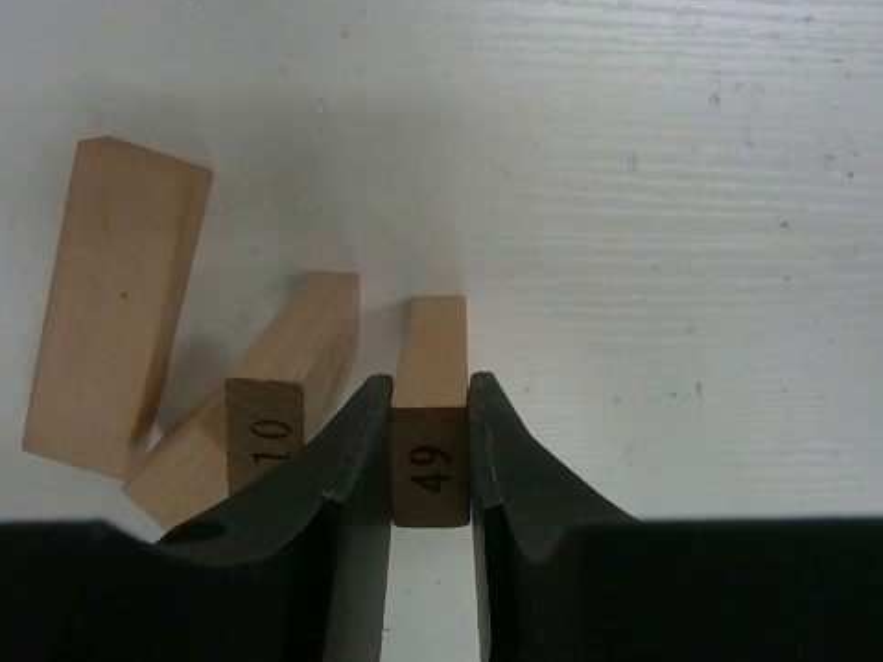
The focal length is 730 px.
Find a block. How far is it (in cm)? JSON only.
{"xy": [133, 198], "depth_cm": 17.9}
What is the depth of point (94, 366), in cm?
19.1
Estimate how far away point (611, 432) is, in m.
0.213
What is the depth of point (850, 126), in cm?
18.8
